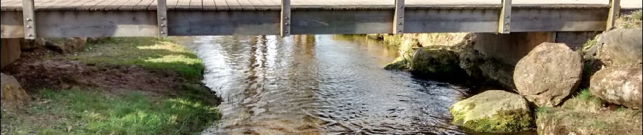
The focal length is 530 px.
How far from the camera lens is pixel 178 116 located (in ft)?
33.4

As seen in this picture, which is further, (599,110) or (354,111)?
(354,111)

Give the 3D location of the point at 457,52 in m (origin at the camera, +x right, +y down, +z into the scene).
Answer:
(4.44, -0.48, 17.20)

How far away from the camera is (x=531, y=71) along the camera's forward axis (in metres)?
11.0

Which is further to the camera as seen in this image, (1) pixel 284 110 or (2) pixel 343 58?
(2) pixel 343 58

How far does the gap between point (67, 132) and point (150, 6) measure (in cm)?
290

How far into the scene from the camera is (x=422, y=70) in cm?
1703

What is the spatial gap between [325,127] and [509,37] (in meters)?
6.52

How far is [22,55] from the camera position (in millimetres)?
13344

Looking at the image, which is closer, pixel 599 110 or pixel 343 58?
pixel 599 110

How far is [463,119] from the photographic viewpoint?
10.8 m

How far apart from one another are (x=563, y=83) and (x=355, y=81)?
624cm

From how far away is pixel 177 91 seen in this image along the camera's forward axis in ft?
40.0

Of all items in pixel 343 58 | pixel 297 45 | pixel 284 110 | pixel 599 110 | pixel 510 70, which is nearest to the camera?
pixel 599 110

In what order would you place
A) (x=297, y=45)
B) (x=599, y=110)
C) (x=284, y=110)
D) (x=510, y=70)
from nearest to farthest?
(x=599, y=110), (x=284, y=110), (x=510, y=70), (x=297, y=45)

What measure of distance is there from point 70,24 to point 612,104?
987 centimetres

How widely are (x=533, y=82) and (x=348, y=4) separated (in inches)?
166

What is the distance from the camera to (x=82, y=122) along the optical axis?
8.55 metres

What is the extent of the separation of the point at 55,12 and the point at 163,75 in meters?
4.45

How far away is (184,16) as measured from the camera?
9930 mm

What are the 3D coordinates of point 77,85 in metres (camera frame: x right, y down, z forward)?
(-5.12, 0.37, 11.05)

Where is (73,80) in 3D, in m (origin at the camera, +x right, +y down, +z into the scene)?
(-5.27, 0.27, 11.20)

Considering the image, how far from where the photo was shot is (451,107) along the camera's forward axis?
38.7ft
